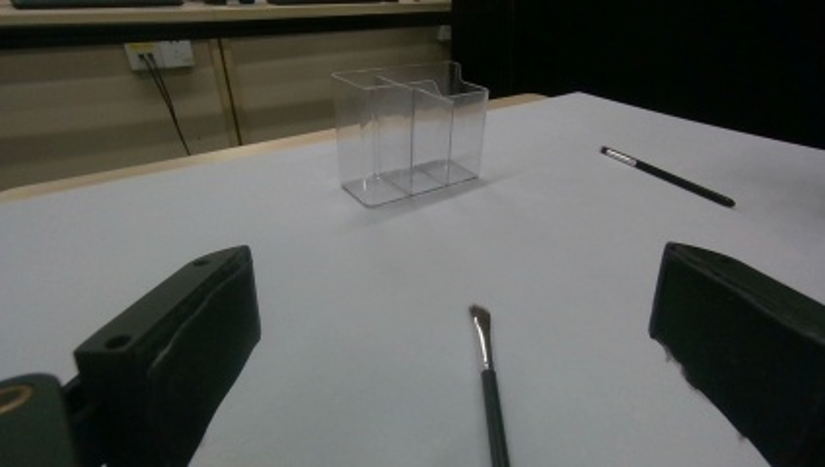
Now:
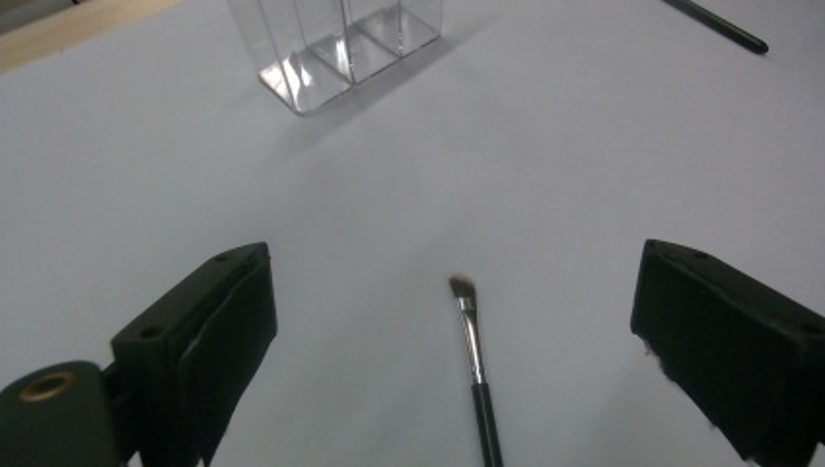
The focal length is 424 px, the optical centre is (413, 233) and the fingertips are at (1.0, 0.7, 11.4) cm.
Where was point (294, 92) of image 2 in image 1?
[367, 191]
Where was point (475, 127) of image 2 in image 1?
[500, 225]
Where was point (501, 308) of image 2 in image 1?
[511, 328]
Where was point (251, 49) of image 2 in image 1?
[342, 167]
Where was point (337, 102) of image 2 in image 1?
[396, 203]
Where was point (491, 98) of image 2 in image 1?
[513, 211]
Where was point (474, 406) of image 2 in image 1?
[482, 389]
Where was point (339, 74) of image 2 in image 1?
[401, 189]
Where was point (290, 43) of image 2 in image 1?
[370, 170]
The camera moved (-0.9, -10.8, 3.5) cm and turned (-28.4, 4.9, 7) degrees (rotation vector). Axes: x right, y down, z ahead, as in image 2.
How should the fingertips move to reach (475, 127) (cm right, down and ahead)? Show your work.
Match in image 1: (500, 225)
Lens distortion: small
Without the rotation = (500, 225) rotated by (28.4, -4.9, -7) degrees = (456, -15)
Shift in y = -15 - 127 = -142 px
Pixels from centre = -15 - 233 = -248 px
Depth = (focal length × move down - pixels from centre × move ahead) / shift = (424 × (-10.8) - (-248) × 3.5) / (-142) = (-4579.2 - (-868)) / (-142) = -3711.2 / (-142) = 26.1 cm
Right of the camera = (x - centre x) × depth / focal length = (475 - 413) × 26.1 / 424 = 3.8 cm
Down from the camera = (y - centre y) × depth / focal length = (127 - 233) × 26.1 / 424 = -6.5 cm
From the fingertips = (right, down, depth) - fingertips = (3.8, -6.5, 26.1) - (1.0, 0.7, 11.4) = (2.8, -7.2, 14.7) cm
Between the fingers? no
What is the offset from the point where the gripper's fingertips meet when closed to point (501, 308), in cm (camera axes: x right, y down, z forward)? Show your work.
Match in image 1: (511, 328)
Lens distortion: small
Without the rotation = (511, 328) rotated by (28.4, -4.9, -7) degrees = (472, 103)
Shift in y = 103 - 308 = -205 px
Pixels from centre = 103 - 233 = -130 px
Depth = (focal length × move down - pixels from centre × move ahead) / shift = (424 × (-10.8) - (-130) × 3.5) / (-205) = (-4579.2 - (-455)) / (-205) = -4124.2 / (-205) = 20.1 cm
Right of the camera = (x - centre x) × depth / focal length = (501 - 413) × 20.1 / 424 = 4.2 cm
Down from the camera = (y - centre y) × depth / focal length = (308 - 233) × 20.1 / 424 = 3.6 cm
From the fingertips = (right, down, depth) - fingertips = (4.2, 3.6, 20.1) - (1.0, 0.7, 11.4) = (3.2, 2.9, 8.7) cm
Between the fingers? no
